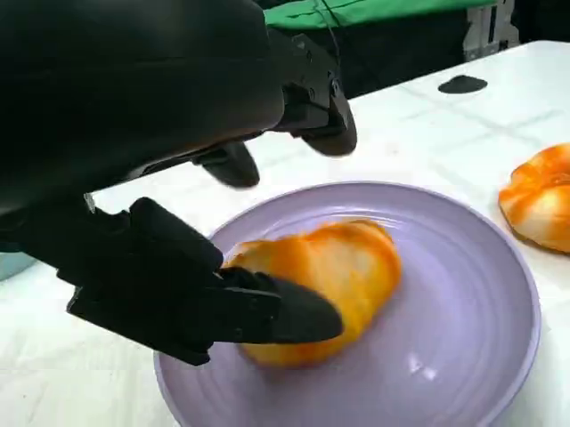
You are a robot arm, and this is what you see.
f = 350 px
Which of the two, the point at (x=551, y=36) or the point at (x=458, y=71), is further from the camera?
point at (x=551, y=36)
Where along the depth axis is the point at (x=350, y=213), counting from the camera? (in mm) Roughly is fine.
273
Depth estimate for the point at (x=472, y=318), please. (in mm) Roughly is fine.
185
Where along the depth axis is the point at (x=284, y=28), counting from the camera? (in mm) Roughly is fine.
656
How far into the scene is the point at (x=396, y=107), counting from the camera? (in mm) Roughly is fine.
468
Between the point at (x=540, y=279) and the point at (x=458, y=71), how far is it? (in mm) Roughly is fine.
438
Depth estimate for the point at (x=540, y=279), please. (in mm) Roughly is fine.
203
